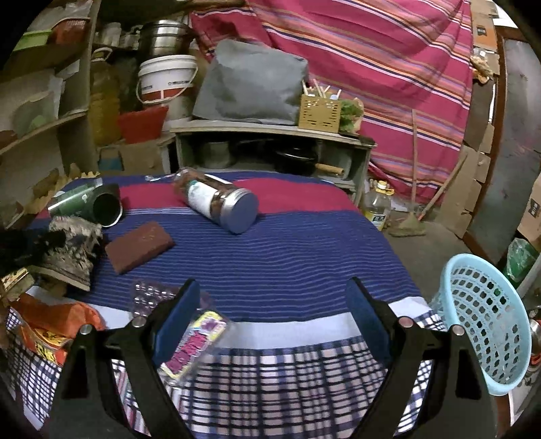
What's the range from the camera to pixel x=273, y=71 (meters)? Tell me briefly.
Pixel x=273, y=71 lies at roughly 0.626 meters from the camera.
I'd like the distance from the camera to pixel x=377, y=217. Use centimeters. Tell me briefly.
Pixel x=377, y=217 appears at a camera distance of 100.9 centimeters.
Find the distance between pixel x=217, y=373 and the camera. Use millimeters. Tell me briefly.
The estimated depth of pixel x=217, y=373 from the camera is 124 millimeters.
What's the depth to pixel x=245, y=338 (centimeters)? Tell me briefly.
The distance from the camera to pixel x=245, y=338 is 15.4 centimeters.
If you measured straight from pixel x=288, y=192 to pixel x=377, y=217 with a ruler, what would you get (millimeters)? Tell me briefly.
Between pixel x=288, y=192 and pixel x=377, y=217, the distance is 848 millimeters.
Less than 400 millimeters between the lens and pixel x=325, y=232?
Yes.
